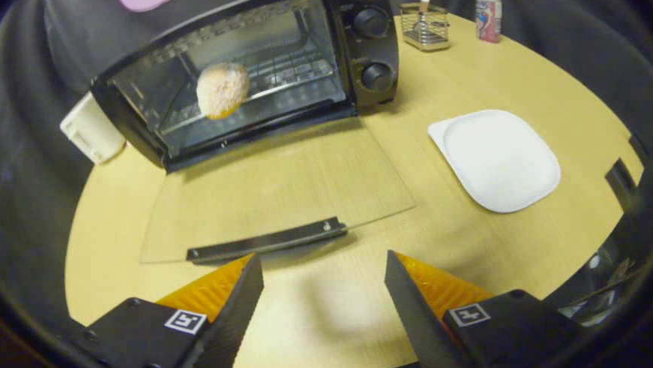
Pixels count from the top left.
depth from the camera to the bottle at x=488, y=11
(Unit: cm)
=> About 31.2 cm from the camera.
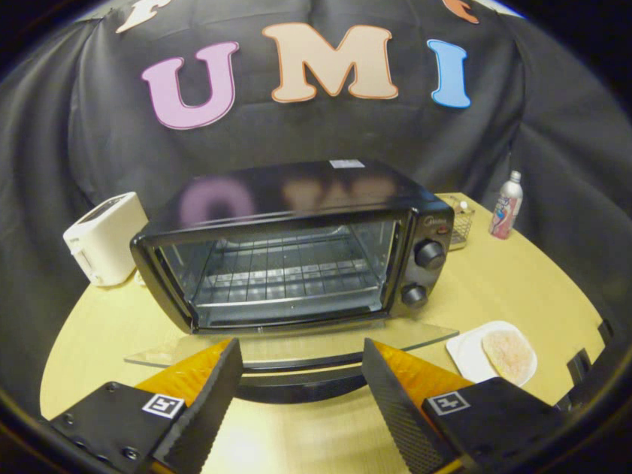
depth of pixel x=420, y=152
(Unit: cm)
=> About 68.6 cm from the camera.
